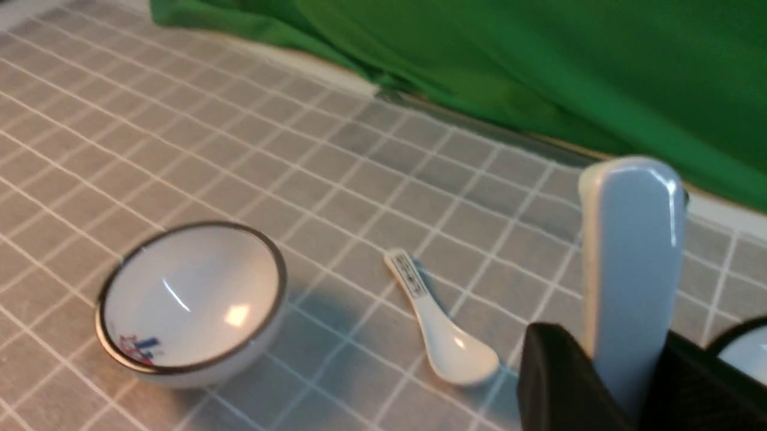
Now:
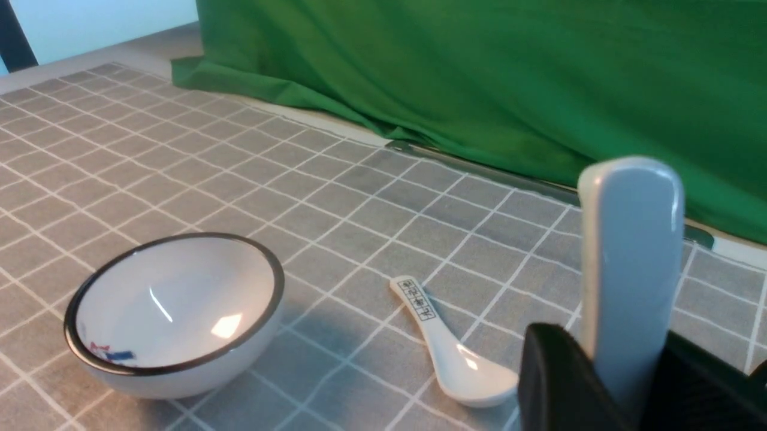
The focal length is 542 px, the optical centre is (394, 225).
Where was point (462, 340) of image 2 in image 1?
[451, 315]
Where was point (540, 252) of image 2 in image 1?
[524, 218]
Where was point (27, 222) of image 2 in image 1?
[37, 199]
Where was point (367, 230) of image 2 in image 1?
[360, 197]
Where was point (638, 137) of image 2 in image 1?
[623, 98]
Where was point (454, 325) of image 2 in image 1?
[443, 299]
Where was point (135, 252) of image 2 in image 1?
[146, 248]
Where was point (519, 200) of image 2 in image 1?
[504, 159]
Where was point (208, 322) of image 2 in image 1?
[221, 311]
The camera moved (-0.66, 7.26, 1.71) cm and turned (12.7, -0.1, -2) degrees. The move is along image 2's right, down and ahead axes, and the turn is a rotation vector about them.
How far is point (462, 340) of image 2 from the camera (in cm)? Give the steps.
Match in image 1: (451, 315)
Lens distortion: small
Without the rotation = (451, 315) rotated by (-12.7, 0.1, 2) degrees = (450, 448)
Parallax in y = 448 − 340 = 108 px
Pixels from centre = 448 − 225 = 223 px
Depth = (focal length × move down − pixels from centre × move ahead) ÷ parallax = (542 × 7.26 − 223 × 1.71) ÷ 108 = (3934.92 − 381.33) ÷ 108 = 3553.59 ÷ 108 = 32.9 cm
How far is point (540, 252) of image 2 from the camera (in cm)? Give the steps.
Match in image 1: (524, 218)
Lens distortion: small
Without the rotation = (524, 218) rotated by (-12.7, 0.1, 2) degrees = (526, 345)
Parallax in y = 345 − 252 = 93 px
Pixels from centre = 345 − 225 = 120 px
Depth = (focal length × move down − pixels from centre × move ahead) ÷ parallax = (542 × 7.26 − 120 × 1.71) ÷ 93 = (3934.92 − 205.2) ÷ 93 = 3729.72 ÷ 93 = 40.1 cm
